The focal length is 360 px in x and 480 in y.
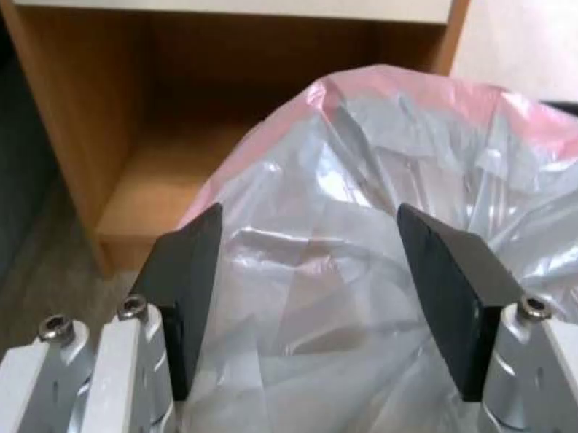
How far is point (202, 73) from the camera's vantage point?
0.650 meters

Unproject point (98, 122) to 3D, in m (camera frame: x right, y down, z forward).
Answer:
(-0.240, -0.089, 0.439)

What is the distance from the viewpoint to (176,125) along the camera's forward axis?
578mm

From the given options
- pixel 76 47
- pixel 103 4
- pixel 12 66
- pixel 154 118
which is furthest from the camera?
pixel 154 118

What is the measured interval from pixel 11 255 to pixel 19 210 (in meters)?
0.048

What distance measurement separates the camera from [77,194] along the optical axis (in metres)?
0.409

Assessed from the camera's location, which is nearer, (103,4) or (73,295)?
(103,4)

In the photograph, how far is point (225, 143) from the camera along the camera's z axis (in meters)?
0.556

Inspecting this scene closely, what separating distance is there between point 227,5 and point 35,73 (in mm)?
196

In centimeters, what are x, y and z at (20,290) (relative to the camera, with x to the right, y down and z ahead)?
(-36.4, 7.5, 46.5)

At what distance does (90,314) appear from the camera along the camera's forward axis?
45.5 cm

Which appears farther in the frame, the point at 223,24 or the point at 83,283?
the point at 223,24

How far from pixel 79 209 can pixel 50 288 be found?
4.63 inches

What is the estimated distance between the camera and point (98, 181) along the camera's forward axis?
44.2cm

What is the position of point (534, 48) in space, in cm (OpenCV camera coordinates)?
(42.4, -21.8, 62.3)

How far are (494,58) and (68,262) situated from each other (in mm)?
739

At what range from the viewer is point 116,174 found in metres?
0.487

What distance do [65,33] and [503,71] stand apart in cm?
68.3

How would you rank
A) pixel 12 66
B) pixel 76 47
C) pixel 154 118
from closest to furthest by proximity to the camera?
1. pixel 76 47
2. pixel 12 66
3. pixel 154 118

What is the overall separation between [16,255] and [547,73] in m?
0.892

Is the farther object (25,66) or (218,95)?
(218,95)

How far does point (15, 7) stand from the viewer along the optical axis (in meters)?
0.296

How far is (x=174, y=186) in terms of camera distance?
1.625ft
